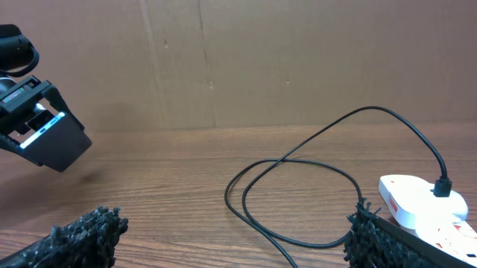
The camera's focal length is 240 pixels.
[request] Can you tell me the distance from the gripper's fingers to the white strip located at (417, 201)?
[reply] About 28.0 centimetres straight-line.
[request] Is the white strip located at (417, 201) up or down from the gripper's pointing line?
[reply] Move the gripper down.
